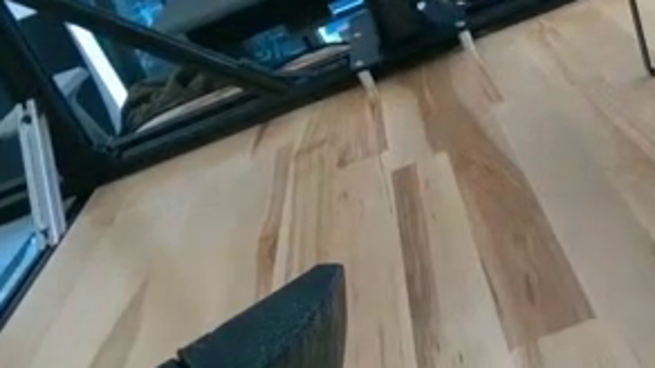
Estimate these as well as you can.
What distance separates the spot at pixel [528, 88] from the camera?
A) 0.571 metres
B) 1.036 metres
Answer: A) 0.571 metres
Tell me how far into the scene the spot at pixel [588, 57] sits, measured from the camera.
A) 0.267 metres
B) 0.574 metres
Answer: B) 0.574 metres
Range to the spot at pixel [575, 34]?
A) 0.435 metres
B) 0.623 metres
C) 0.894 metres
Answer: B) 0.623 metres
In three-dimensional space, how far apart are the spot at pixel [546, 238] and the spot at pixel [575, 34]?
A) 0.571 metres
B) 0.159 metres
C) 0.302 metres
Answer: C) 0.302 metres
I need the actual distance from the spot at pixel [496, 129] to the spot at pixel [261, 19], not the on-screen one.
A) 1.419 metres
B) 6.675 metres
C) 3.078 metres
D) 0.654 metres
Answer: D) 0.654 metres
